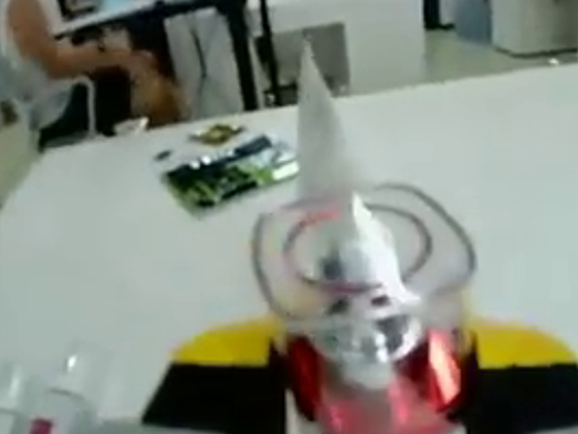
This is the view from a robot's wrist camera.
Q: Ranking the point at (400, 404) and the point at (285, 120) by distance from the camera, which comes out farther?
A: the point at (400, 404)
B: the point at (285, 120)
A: B
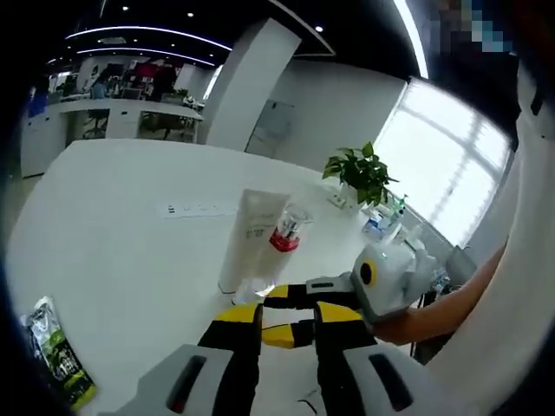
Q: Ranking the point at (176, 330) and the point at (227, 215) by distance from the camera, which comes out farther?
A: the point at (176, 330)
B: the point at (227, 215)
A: B
